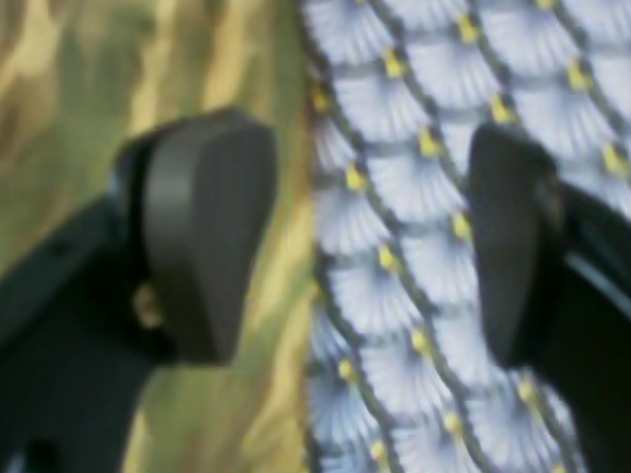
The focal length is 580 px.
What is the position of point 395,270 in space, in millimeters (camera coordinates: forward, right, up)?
(183, 26, -11)

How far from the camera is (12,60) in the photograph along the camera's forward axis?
0.683ft

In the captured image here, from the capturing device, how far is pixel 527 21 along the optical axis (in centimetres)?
17.7

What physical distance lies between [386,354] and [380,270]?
2.6 cm

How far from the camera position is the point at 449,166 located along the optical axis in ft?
0.59

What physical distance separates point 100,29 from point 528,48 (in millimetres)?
144

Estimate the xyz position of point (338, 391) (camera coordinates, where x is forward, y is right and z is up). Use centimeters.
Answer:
(18.7, 0.8, -4.9)

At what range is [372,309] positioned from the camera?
0.607 feet

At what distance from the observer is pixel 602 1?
174mm

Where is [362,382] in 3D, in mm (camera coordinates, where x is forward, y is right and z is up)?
(186, 15, -46)

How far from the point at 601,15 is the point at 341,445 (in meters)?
0.16

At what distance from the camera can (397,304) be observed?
0.18 metres

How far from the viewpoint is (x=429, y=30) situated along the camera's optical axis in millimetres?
180

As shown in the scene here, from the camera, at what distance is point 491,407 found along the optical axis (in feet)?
0.59

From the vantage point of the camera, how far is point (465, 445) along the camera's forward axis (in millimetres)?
181
